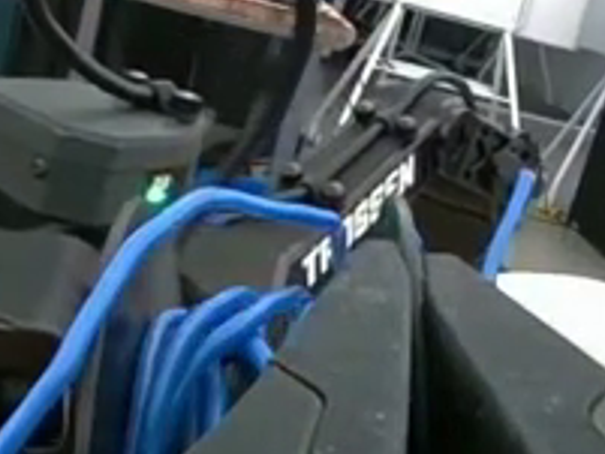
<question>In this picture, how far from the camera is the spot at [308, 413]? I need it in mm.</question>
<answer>68 millimetres or so.</answer>
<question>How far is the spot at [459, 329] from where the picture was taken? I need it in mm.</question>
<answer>It's roughly 83 millimetres from the lens.</answer>
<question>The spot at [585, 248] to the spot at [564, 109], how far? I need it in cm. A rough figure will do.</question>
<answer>~108 centimetres</answer>
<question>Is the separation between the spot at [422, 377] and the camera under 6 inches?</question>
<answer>Yes.</answer>
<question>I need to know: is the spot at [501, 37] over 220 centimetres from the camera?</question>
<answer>Yes.</answer>
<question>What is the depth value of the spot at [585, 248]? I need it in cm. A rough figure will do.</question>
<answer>The spot at [585, 248] sits about 456 centimetres away.</answer>
